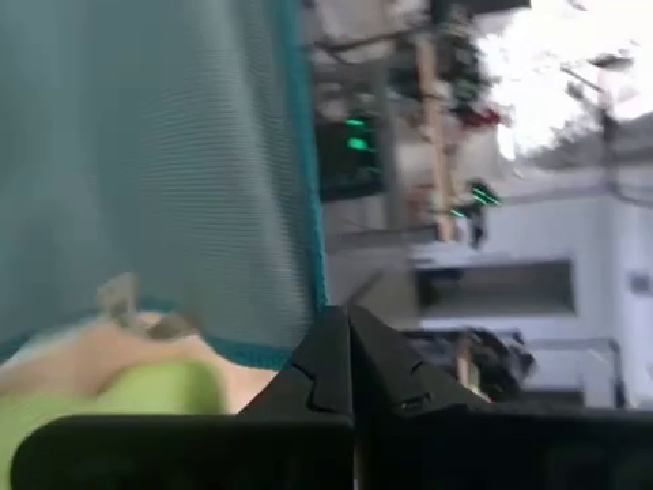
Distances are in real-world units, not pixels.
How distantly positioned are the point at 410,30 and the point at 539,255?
2009 millimetres

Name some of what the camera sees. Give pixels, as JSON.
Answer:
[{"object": "hem", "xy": [316, 289]}]

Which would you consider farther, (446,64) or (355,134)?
(446,64)

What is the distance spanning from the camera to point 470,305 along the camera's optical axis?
388.2 centimetres

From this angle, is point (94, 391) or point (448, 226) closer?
point (94, 391)

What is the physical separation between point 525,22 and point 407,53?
89.6 cm

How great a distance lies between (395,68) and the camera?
304.7 cm

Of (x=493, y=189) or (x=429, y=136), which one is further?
(x=493, y=189)

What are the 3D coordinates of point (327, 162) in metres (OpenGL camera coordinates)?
(0.000, 0.508, -2.753)

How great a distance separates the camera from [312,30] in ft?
10.466

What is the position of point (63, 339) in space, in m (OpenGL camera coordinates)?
(-0.113, -0.041, -0.182)

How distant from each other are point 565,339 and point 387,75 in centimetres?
255.7

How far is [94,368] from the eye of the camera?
0.643ft

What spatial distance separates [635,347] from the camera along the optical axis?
359.8cm

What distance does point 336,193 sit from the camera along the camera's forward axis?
2.823m

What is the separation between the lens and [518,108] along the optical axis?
335.2cm

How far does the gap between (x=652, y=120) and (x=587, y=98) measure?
1.547 ft

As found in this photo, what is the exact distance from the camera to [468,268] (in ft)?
12.558
